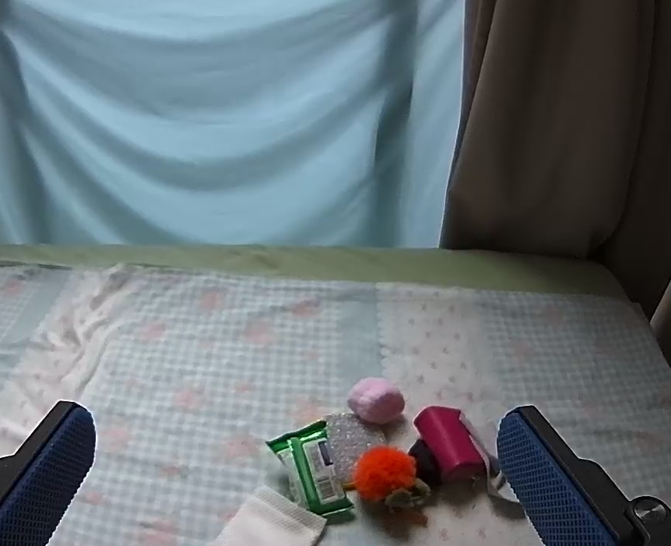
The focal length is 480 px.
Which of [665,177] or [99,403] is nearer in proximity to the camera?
[99,403]

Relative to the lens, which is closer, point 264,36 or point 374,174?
point 264,36

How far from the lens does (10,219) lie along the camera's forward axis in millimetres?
1116

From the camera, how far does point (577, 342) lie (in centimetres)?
75.6

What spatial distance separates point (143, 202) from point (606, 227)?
1.07 m

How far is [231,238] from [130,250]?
316 mm

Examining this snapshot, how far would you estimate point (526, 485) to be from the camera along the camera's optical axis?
0.318ft

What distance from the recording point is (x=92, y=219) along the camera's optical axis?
113.0 cm

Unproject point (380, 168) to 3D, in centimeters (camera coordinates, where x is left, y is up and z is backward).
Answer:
(-10.6, 24.2, -109.8)

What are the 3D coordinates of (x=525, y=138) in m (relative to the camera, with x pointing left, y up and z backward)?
(-0.358, 0.250, -0.829)

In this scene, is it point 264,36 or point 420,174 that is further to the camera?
point 420,174

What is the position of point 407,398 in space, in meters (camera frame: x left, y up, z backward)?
(-0.104, -0.178, -0.665)

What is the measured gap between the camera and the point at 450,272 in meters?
0.90

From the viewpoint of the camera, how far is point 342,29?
0.91 metres

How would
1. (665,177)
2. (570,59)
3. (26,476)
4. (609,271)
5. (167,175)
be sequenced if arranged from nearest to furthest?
(26,476) < (570,59) < (665,177) < (609,271) < (167,175)

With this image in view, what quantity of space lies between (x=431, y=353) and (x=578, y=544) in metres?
0.68

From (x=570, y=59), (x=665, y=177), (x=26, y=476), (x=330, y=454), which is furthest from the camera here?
(x=665, y=177)

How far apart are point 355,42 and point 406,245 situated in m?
0.52

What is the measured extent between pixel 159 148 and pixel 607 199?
3.223ft

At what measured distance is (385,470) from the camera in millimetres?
511

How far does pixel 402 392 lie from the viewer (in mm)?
673

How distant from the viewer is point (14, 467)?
77 millimetres

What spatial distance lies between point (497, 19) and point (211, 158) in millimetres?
686
